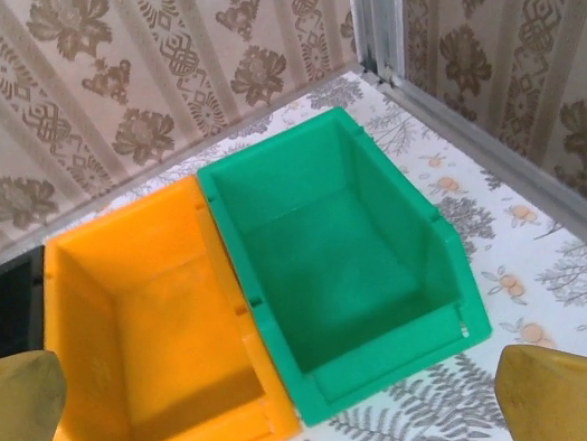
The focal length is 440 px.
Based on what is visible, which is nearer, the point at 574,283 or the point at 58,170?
the point at 574,283

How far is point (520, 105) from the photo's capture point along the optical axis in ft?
1.269

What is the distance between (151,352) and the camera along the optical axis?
0.323 meters

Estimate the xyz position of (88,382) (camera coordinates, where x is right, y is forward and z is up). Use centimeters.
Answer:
(-12.6, 26.6, -9.9)

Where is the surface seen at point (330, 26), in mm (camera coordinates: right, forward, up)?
(41, 480, 217)

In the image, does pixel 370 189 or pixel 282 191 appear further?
pixel 282 191

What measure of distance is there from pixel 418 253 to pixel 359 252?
2.42 inches

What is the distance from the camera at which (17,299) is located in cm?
32.4

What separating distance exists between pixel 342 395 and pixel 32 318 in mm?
197

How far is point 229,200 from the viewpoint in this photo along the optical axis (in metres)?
0.340

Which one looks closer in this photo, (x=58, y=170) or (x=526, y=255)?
(x=526, y=255)

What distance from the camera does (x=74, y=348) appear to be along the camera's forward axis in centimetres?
26.7

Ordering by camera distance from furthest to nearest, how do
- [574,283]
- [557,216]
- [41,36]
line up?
1. [41,36]
2. [557,216]
3. [574,283]

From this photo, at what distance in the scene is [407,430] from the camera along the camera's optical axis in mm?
262

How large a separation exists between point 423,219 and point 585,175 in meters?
0.200

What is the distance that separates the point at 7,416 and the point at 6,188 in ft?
1.378

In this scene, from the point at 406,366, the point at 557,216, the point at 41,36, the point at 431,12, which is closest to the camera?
the point at 406,366

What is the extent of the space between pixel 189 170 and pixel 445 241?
28.1cm

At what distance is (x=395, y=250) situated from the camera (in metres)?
0.328

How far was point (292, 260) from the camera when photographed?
34.8 cm

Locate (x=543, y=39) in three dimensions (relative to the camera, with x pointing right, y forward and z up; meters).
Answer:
(0.188, 0.327, 0.136)

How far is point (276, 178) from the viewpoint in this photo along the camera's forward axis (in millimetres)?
343

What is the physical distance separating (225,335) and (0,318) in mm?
178
